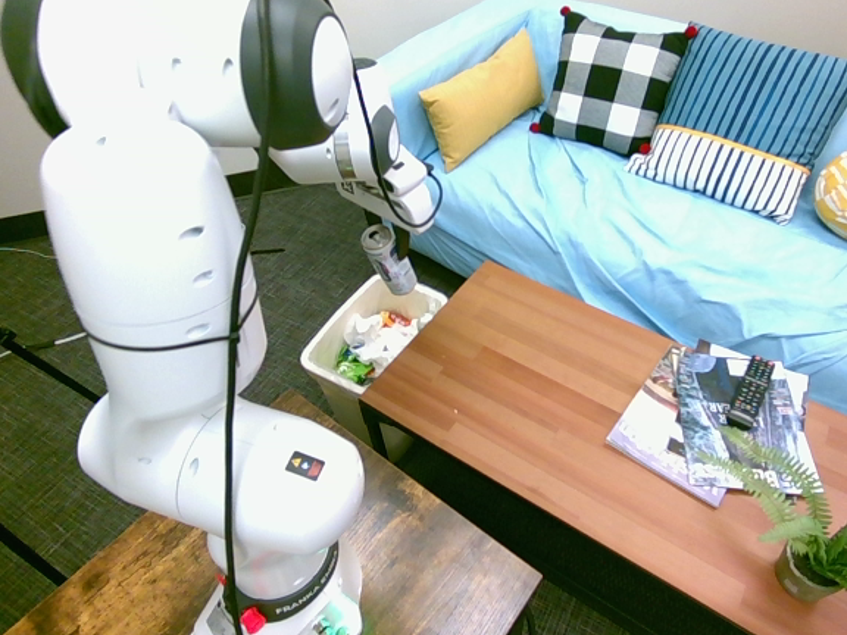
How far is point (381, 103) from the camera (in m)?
0.79
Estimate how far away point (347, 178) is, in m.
0.78
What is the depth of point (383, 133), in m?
0.75
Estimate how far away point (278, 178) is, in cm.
77.2
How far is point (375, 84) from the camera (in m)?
0.78
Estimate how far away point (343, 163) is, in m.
0.75
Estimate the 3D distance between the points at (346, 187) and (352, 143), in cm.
25.3
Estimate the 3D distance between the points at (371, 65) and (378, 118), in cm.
8.3
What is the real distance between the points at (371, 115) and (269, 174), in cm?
15.3
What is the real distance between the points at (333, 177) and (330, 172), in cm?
0.9
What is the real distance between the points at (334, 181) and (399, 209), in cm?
14.6
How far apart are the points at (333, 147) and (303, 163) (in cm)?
4.6
